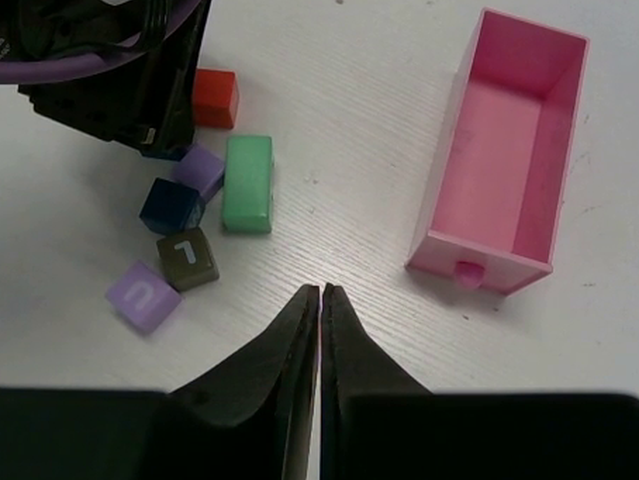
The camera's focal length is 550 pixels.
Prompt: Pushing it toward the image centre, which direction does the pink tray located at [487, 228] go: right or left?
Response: Left

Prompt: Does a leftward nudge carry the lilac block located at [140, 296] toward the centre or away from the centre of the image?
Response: Away from the centre

